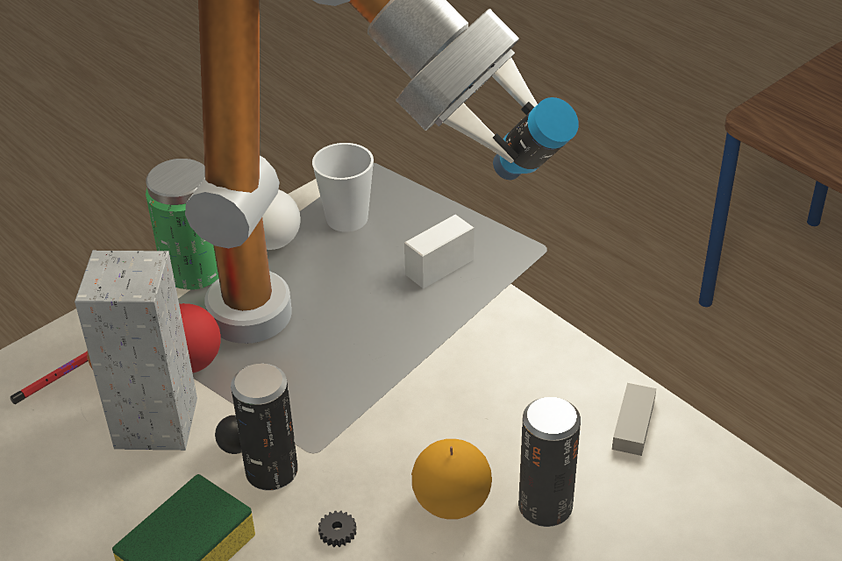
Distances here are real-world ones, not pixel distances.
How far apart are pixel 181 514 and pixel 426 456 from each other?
238 mm

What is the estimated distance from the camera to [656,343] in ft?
8.626

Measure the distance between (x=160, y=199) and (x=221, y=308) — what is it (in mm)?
138

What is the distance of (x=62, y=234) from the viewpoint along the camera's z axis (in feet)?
9.590

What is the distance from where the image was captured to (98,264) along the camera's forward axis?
1.248m

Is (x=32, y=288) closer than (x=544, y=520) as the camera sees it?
No

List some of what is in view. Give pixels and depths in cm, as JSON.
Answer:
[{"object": "block", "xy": [438, 251], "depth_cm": 150.4}, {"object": "bottle", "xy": [538, 138], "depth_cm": 116.1}]

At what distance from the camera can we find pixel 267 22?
3591 millimetres

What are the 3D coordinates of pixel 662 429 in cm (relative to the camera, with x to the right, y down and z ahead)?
(25.1, 15.4, 135.5)

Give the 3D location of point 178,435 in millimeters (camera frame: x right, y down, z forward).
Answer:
(-247, 157, 1330)

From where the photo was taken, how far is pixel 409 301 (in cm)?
150.7

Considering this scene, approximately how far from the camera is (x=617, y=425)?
133.5 centimetres

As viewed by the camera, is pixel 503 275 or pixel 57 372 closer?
pixel 57 372

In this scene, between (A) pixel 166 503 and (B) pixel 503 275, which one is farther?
(B) pixel 503 275

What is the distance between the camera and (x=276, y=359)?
144.1 cm

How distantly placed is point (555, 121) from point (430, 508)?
38.5 cm

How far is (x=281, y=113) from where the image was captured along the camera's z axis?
3.261 metres

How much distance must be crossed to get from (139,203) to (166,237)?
1574mm
